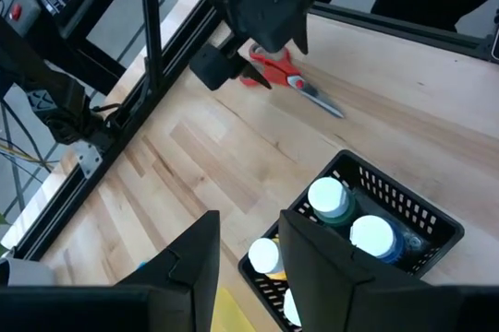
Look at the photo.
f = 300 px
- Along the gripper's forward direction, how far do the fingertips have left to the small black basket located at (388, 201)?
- ~15.0 centimeters
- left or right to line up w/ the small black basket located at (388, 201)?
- right
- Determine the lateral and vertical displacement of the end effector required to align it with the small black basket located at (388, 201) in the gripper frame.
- right 14.0 centimeters and down 6.6 centimeters
